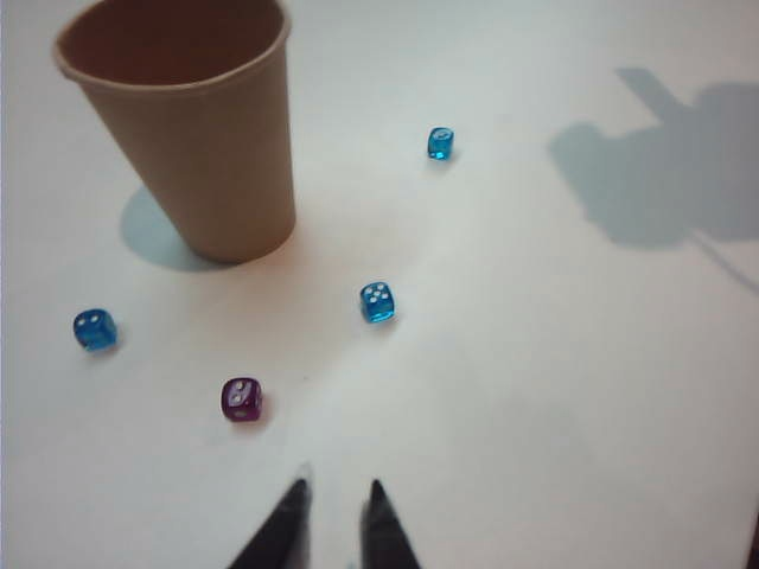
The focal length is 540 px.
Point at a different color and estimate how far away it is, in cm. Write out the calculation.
Location: (242, 400)
Edge pixels: (241, 377), (241, 422)
Size in the image = 422 - 377 = 45 px
Actual size ≈ 1.6 cm
Depth = focal length × actual size / size in the image = 540 × 1.6 / 45 = 19.2 cm
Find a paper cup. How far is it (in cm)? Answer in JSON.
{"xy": [195, 132], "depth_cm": 17.5}
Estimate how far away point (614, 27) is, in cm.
35.3
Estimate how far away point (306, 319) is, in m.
0.222
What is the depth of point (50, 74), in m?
0.331
